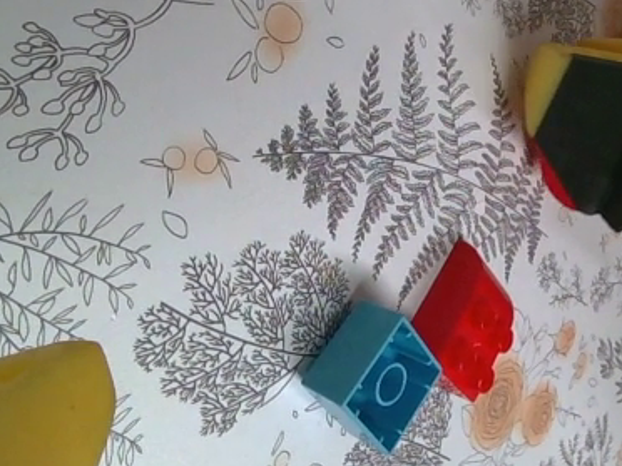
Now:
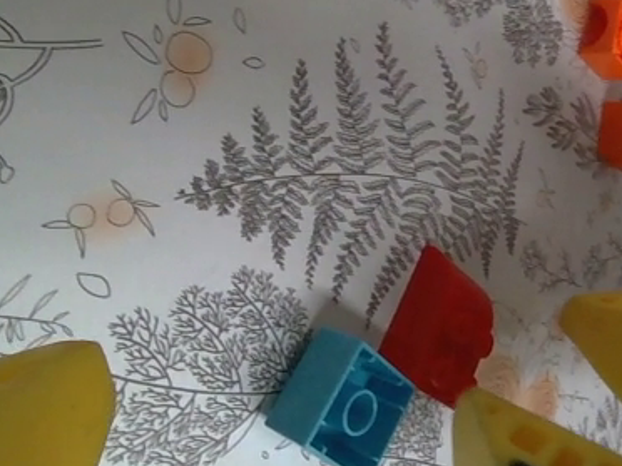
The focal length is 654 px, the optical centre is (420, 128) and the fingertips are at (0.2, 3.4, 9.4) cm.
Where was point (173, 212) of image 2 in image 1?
[249, 169]
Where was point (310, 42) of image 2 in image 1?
[385, 31]
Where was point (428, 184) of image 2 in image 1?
[468, 182]
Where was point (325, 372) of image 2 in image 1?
[363, 342]
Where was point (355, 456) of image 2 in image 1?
[379, 427]
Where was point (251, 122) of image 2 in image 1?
[326, 97]
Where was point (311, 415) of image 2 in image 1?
[349, 378]
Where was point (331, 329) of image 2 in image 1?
[371, 303]
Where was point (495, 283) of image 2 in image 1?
[513, 287]
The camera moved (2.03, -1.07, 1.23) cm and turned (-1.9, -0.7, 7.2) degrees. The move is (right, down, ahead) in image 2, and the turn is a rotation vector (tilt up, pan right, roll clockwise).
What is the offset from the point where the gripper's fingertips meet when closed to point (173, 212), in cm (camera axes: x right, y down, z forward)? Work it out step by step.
Match in image 1: (249, 169)
Lens distortion: small
With the camera's turn undone = (249, 169) rotated by (1.9, 0.7, -7.2) degrees = (263, 168)
Parallax in x = 263 - 173 = 90 px
Pixels from centre = 263 - 420 = -157 px
Depth = (focal length · move right - pixels from centre · move ahead) / parallax = (654 · 2.03 - (-157) · 1.23) / 90 = (1327.62 - (-193.11)) / 90 = 1520.73 / 90 = 16.9 cm
Right of the camera = (x - centre x) · depth / focal length = (173 - 420) · 16.9 / 654 = -6.4 cm
Down from the camera = (y - centre y) · depth / focal length = (212 - 128) · 16.9 / 654 = 2.2 cm
From the fingertips = (right, down, depth) - fingertips = (-6.4, 2.2, 16.9) - (0.2, 3.4, 9.4) = (-6.6, -1.2, 7.5) cm
If I closed now, would that point be between the fingertips? no
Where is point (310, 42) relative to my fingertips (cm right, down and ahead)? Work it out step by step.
Match in image 1: (385, 31)
Lens distortion: small
With the camera's turn undone = (385, 31) rotated by (1.9, 0.7, -7.2) degrees = (380, 14)
Parallax in x = 380 - 310 = 70 px
Pixels from centre = 380 - 420 = -40 px
Depth = (focal length · move right - pixels from centre · move ahead) / parallax = (654 · 2.03 - (-40) · 1.23) / 70 = (1327.62 - (-49.2)) / 70 = 1376.82 / 70 = 19.7 cm
Right of the camera = (x - centre x) · depth / focal length = (310 - 420) · 19.7 / 654 = -3.3 cm
Down from the camera = (y - centre y) · depth / focal length = (42 - 128) · 19.7 / 654 = -2.6 cm
From the fingertips = (right, down, depth) - fingertips = (-3.3, -2.6, 19.7) - (0.2, 3.4, 9.4) = (-3.5, -6.0, 10.3) cm
If I closed now, would that point be between the fingertips? no
